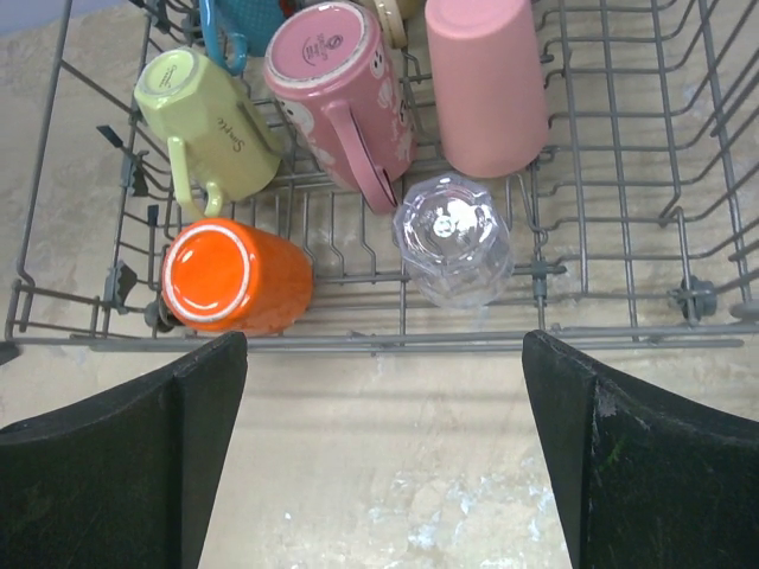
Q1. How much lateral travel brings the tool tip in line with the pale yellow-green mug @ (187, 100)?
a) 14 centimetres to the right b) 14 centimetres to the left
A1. b

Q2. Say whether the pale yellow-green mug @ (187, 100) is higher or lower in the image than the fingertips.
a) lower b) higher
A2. b

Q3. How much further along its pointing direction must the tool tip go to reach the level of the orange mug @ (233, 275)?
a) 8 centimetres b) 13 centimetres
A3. b

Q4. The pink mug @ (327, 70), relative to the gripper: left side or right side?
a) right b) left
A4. b

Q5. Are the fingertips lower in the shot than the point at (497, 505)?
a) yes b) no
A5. b

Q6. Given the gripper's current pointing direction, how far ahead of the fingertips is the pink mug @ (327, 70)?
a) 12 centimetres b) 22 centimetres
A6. b

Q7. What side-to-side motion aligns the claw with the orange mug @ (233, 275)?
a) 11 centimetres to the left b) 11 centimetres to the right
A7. a

